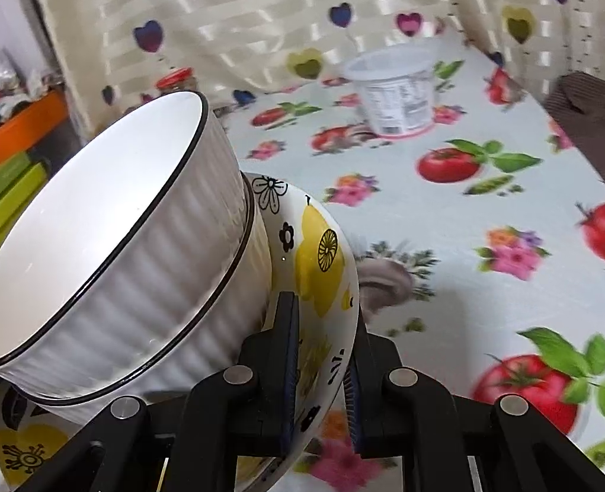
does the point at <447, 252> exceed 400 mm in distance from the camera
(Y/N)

N

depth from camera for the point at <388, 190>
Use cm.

approx. 34.7 cm

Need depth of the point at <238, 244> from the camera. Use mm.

approx. 100 mm

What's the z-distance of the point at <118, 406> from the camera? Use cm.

approx. 6.7 cm

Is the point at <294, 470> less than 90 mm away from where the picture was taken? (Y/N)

N

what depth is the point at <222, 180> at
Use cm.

approx. 9.5 cm

